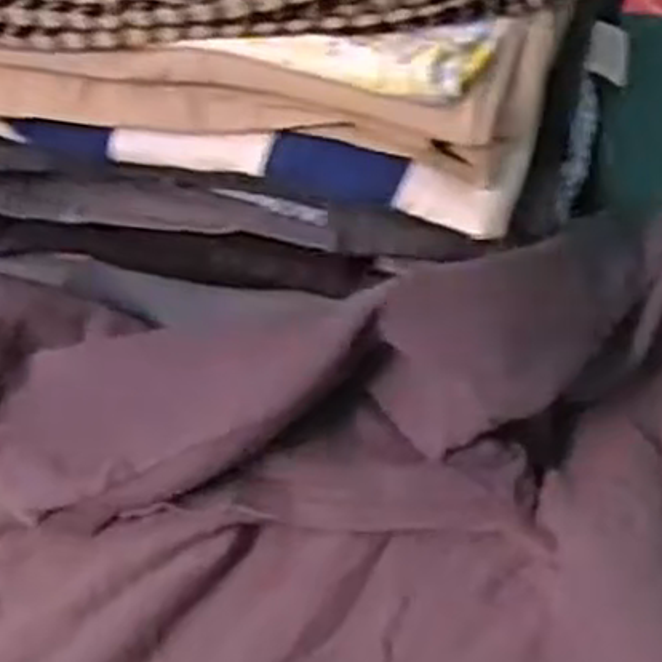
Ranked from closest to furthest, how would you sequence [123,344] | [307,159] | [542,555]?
1. [307,159]
2. [542,555]
3. [123,344]

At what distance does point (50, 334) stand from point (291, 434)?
138 mm

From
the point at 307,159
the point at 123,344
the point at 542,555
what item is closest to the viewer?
the point at 307,159

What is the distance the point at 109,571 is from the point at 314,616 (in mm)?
95

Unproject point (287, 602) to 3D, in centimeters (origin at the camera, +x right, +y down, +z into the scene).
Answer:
(-1.9, 12.0, 51.3)

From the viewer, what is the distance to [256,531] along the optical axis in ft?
1.736

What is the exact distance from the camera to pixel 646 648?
18.40 inches

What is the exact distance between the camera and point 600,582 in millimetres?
485

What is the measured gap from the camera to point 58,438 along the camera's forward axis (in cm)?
54.2

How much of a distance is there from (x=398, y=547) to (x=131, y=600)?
0.120 metres

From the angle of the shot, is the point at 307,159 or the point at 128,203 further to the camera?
the point at 128,203

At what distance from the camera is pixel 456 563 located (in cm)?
50.7

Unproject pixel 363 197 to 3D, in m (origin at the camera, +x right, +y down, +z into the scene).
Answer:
(0.013, -0.053, 0.457)

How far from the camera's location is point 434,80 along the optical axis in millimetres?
410

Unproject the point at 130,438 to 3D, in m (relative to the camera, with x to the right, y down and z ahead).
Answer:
(-0.092, 0.050, 0.538)

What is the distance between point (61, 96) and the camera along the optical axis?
1.496 ft

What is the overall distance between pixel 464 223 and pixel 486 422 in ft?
0.279

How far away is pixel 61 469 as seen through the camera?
528 mm

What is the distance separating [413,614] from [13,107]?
27.1 cm

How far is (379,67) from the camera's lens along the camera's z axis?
16.25 inches

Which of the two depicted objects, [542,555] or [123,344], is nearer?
[542,555]

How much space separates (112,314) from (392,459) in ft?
0.549
